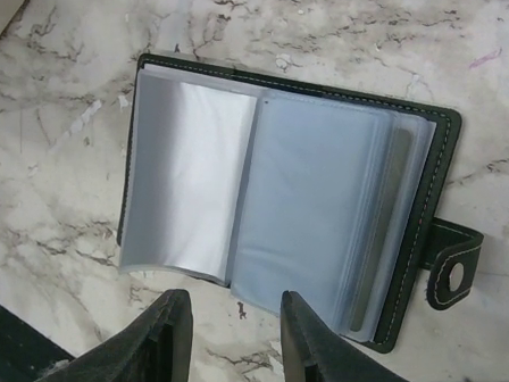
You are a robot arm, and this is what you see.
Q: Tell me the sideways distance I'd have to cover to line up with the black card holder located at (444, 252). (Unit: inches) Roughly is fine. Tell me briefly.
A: Best guess: 3 in to the right.
